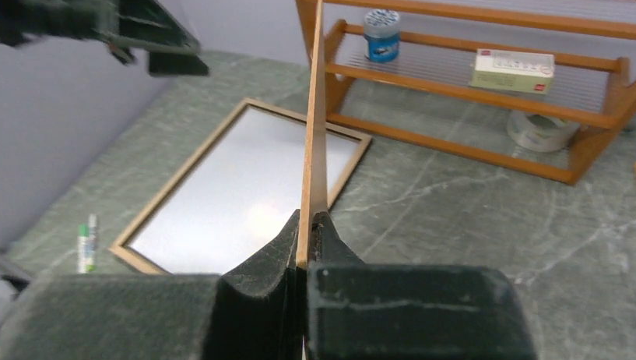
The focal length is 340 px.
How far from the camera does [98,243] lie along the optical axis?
672 millimetres

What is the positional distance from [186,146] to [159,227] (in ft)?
0.682

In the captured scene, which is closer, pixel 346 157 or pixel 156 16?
pixel 156 16

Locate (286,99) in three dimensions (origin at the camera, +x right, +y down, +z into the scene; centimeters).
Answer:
(-7.7, -19.6, 82.4)

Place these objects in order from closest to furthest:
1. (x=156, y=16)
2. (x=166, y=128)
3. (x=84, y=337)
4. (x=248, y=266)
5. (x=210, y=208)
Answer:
(x=84, y=337)
(x=248, y=266)
(x=156, y=16)
(x=210, y=208)
(x=166, y=128)

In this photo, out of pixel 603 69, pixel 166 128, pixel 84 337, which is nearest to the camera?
pixel 84 337

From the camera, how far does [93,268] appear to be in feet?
2.098

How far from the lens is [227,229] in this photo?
2.107 feet

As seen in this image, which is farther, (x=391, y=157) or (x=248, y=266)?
(x=391, y=157)

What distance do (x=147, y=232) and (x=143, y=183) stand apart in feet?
0.422

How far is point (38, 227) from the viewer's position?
721 mm

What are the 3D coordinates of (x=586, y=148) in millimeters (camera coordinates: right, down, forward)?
(430, -50, 525)

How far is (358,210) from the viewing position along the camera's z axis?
0.623 metres

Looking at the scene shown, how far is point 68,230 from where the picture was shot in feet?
2.306

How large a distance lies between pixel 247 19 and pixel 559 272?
2.800 ft

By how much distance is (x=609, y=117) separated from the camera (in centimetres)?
46.0

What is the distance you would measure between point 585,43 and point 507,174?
24.2cm

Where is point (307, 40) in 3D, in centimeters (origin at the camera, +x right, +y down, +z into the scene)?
(-1.9, -24.1, 58.0)

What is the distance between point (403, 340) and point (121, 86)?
972 millimetres

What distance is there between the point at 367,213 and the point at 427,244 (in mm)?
118

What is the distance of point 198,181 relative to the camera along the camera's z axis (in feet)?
2.365

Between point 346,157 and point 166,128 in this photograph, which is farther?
point 166,128

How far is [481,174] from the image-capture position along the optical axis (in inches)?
24.46
